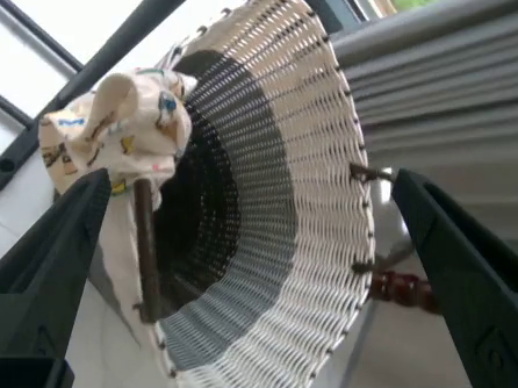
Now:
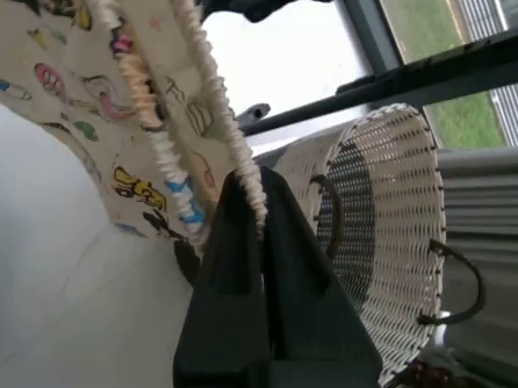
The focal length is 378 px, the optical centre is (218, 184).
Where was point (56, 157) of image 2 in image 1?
out of view
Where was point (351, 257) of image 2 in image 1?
[267, 199]
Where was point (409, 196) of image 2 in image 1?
[315, 111]
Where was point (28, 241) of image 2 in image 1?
out of view
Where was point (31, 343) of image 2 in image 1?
out of view
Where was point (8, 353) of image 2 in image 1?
out of view
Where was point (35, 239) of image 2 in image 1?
out of view
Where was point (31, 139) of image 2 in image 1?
out of view
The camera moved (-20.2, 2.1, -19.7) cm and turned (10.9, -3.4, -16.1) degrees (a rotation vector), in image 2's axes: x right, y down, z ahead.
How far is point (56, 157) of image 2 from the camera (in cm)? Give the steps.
Match in image 1: out of view, so can't triangulate
Estimated depth ≈ 78.6 cm
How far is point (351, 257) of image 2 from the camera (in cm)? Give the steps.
Match in image 1: (267, 199)
Lens distortion: small
With the camera's turn undone = (267, 199) rotated by (-10.9, 3.4, 16.1) degrees = (275, 289)
Parallax in x = 275 - 351 = -76 px
Pixels from centre = 275 - 218 = 57 px
Depth = (focal length × move right - pixels from centre × move ahead) / parallax = (378 × (-20.2) - 57 × (-19.7)) / (-76) = (-7635.6 - (-1122.9)) / (-76) = -6512.7 / (-76) = 85.7 cm
